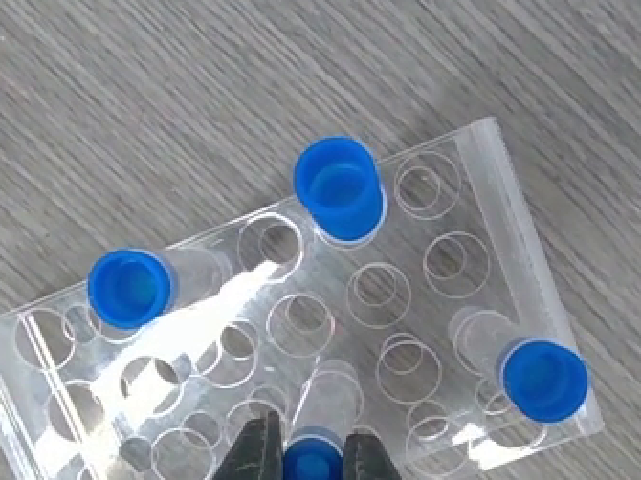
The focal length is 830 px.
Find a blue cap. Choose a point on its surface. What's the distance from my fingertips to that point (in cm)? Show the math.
Where the fingertips would meet: pixel (314, 446), depth ≈ 14.9 cm
Blue cap: pixel (335, 186), depth ≈ 12.4 cm
Ahead = object depth − fingertip depth = 12.4 − 14.9 = -2.5 cm
Right of the fingertips ≈ 0.4 cm
Down from the fingertips ≈ -4.2 cm
Straight-line distance = √(ahead² + right² + down²) = √((-2.5)² + 0.4² + (-4.2)²) = 4.9 cm
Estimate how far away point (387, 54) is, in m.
0.210
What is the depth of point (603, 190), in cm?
21.3
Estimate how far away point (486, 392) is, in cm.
21.2
